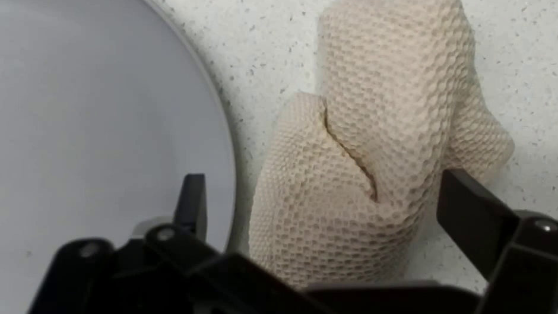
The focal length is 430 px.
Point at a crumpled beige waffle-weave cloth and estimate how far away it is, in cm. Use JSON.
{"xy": [386, 109], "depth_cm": 20.6}
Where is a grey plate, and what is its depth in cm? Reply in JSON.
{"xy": [35, 109], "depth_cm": 23.9}
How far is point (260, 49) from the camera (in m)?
0.255
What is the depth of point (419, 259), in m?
0.288
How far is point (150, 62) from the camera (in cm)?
24.1
